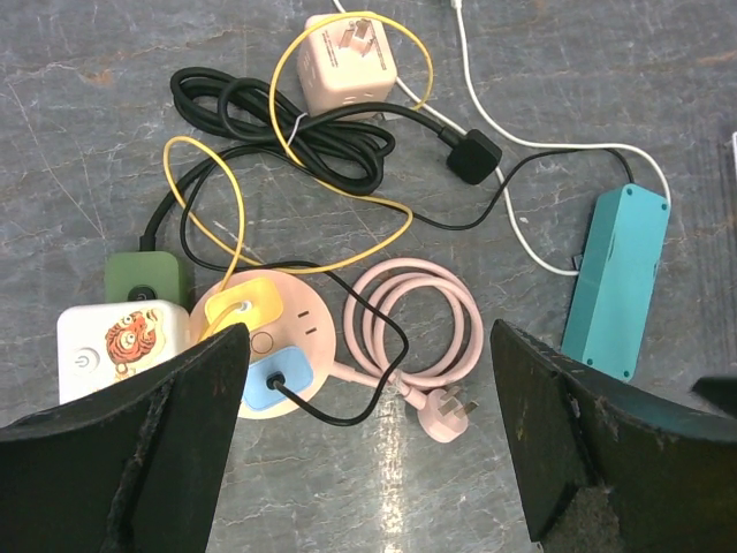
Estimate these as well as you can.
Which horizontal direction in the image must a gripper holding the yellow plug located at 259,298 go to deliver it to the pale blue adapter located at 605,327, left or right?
right

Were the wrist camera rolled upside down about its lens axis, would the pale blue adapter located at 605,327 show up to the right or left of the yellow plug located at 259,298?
left

